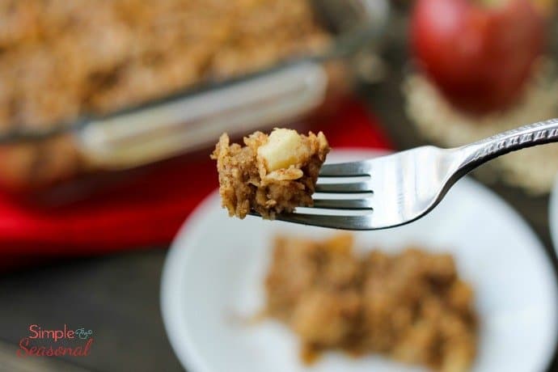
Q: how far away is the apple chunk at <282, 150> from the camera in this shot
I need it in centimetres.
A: 32.7 centimetres
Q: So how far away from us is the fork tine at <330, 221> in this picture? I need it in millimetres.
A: 338 millimetres
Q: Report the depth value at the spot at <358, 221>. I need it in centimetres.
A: 34.1 centimetres
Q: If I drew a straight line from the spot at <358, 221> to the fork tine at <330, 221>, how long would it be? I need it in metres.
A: 0.010 metres
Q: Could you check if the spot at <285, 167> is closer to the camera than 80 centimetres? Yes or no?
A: yes
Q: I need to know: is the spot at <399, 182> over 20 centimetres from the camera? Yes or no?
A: yes
